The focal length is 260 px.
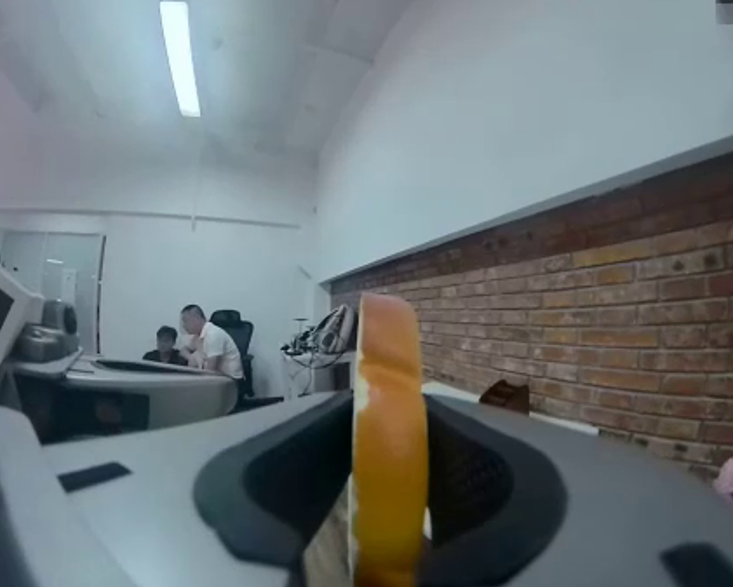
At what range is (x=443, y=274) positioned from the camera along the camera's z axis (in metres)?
1.238

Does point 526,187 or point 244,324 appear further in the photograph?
point 244,324

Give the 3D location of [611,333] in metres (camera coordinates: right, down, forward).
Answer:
(0.669, 0.127, 0.547)

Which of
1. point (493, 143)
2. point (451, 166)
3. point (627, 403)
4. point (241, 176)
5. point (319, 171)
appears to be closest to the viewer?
point (627, 403)

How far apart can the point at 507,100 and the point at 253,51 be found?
2.028m

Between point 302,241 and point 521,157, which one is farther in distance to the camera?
point 302,241

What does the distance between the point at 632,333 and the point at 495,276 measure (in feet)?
1.724

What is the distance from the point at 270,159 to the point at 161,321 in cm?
213.1

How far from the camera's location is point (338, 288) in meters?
2.725

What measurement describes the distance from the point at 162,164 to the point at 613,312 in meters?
3.737

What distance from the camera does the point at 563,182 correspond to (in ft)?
1.789

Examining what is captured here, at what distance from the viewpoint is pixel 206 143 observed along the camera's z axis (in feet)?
8.337

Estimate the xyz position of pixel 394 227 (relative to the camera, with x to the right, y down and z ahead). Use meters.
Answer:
(0.147, -0.357, 1.380)

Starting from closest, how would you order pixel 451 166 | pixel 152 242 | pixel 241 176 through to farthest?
pixel 451 166 → pixel 152 242 → pixel 241 176

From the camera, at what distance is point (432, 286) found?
131.1 cm

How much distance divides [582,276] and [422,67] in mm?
1267

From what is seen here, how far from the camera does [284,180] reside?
114.09 inches

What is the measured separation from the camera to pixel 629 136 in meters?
0.364

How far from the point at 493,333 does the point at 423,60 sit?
1.394 meters

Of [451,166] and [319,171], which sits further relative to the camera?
[319,171]

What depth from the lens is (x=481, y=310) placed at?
1018 mm

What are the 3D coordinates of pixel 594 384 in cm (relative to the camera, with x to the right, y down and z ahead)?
(65.1, 28.1, 58.8)

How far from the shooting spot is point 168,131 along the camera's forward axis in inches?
92.22
